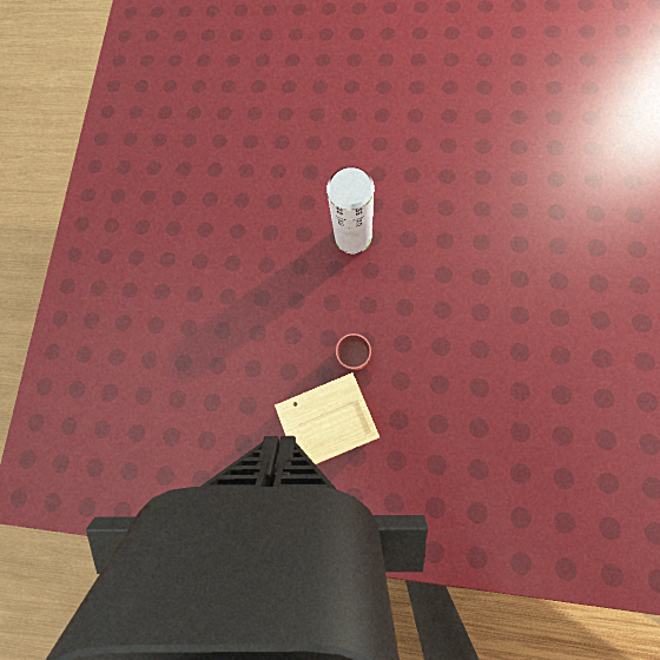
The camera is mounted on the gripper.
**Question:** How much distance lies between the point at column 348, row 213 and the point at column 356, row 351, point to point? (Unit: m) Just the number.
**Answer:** 0.182

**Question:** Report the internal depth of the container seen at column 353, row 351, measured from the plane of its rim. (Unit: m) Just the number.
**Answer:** 0.037

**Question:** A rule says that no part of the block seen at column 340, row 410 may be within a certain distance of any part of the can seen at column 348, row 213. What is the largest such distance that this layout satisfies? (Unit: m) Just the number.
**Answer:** 0.175

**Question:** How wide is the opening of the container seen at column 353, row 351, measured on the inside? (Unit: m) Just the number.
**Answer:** 0.041

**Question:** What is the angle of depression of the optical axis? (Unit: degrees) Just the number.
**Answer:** 78

